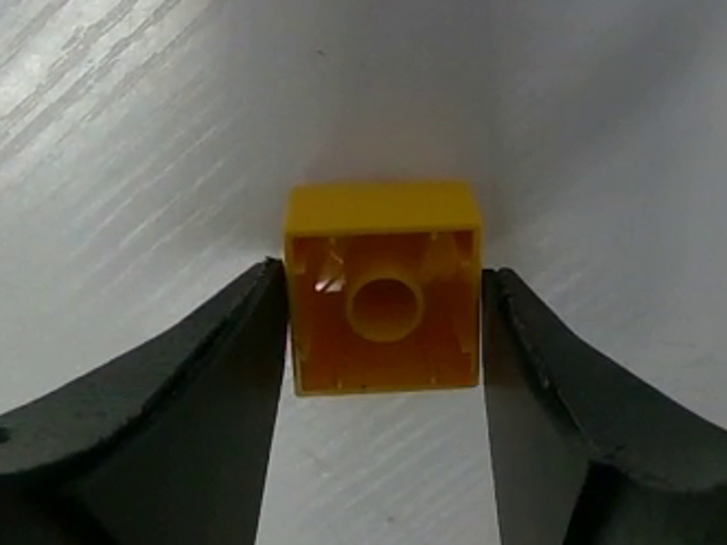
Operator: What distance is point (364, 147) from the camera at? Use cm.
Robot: 15.4 cm
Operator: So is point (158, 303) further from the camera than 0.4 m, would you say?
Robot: no
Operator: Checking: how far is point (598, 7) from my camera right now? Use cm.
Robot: 14.3 cm
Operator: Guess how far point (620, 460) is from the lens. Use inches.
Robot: 2.7 in
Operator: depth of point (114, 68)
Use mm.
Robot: 147 mm
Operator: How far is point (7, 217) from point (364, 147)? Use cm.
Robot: 6.6 cm
